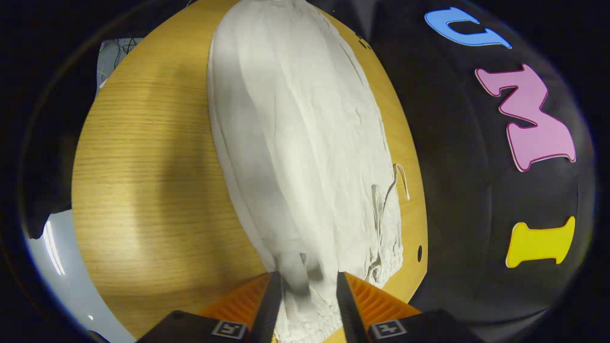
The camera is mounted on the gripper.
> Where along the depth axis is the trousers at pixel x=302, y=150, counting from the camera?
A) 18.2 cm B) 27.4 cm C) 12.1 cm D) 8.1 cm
A)
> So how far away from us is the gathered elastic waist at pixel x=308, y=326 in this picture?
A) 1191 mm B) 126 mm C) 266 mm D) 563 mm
B)
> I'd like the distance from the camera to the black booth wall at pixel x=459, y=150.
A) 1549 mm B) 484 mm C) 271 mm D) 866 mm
B)
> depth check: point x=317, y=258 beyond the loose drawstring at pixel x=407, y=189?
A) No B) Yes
A)
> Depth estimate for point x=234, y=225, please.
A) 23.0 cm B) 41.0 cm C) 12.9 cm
C)
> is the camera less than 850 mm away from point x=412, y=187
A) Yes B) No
A)
